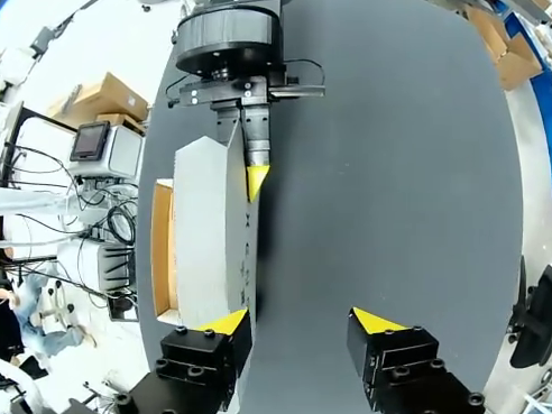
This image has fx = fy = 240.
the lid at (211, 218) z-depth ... 13 centimeters
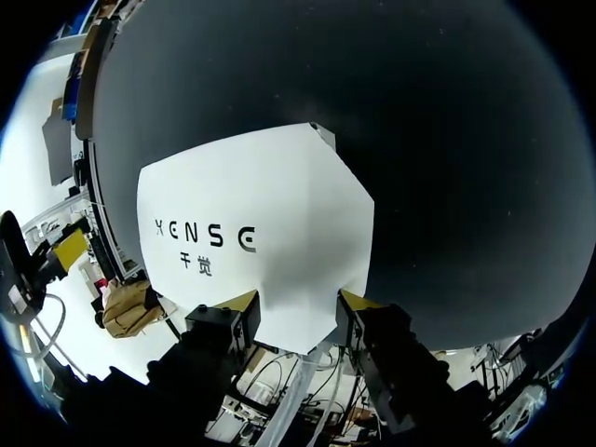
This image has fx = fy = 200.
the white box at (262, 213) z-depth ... 11 centimeters
